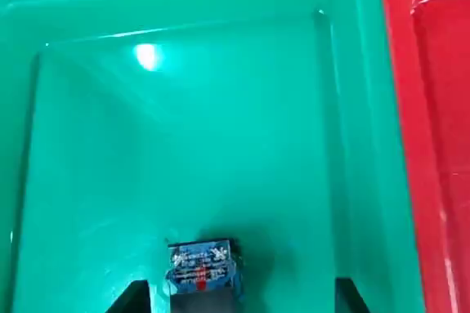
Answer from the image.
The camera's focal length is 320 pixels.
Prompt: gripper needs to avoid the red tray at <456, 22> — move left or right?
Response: left

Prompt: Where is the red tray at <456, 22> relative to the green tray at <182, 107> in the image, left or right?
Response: right

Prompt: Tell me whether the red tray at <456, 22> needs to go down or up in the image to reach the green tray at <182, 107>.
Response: down

